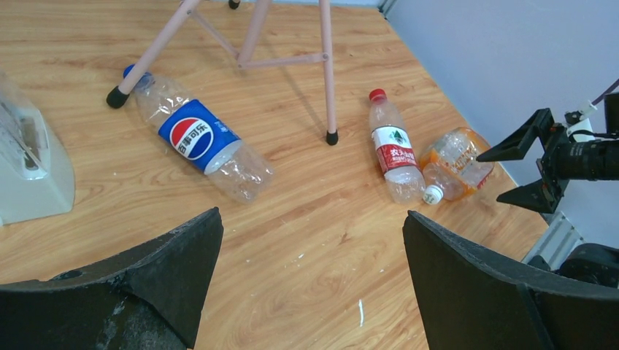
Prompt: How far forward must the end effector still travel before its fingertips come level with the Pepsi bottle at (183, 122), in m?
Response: 0.210

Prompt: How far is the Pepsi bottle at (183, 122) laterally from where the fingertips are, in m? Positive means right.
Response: -0.158

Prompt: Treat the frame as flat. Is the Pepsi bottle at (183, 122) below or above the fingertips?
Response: above

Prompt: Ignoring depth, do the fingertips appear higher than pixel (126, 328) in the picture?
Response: yes

